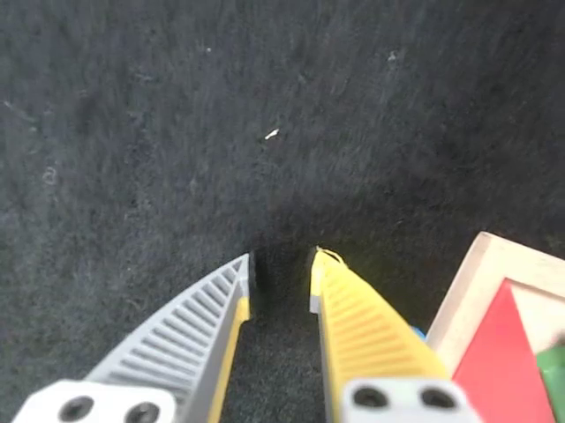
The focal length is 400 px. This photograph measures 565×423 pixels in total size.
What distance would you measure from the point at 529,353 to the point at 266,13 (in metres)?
0.135

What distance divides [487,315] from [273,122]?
0.091 m

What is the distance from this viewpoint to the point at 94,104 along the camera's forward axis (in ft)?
0.375

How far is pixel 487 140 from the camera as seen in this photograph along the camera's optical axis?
0.121 metres

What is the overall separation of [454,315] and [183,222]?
91mm

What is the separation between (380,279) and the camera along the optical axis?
130mm

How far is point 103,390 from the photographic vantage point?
0.072 metres

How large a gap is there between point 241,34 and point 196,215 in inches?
2.11

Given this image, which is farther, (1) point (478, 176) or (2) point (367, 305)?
(1) point (478, 176)

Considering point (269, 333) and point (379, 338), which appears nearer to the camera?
point (379, 338)

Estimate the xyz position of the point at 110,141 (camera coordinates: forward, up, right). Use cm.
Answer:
(11.7, 1.9, -4.7)

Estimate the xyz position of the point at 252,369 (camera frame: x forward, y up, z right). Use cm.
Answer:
(13.4, -5.5, -0.7)

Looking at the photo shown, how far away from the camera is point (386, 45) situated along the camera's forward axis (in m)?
0.114

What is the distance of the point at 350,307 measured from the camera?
0.100 meters

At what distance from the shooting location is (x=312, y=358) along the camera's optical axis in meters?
0.134

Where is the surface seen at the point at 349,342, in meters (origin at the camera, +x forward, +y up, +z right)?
(0.090, -0.030, 0.017)

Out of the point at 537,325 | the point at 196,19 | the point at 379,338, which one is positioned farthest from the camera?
the point at 537,325

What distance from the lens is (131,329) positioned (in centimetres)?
12.9

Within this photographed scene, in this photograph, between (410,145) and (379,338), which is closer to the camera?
(379,338)

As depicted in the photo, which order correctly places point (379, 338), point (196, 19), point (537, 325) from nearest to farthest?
point (379, 338), point (196, 19), point (537, 325)

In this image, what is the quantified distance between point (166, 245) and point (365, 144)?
68mm

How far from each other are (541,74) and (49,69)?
0.462 feet

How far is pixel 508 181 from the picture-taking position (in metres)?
0.125
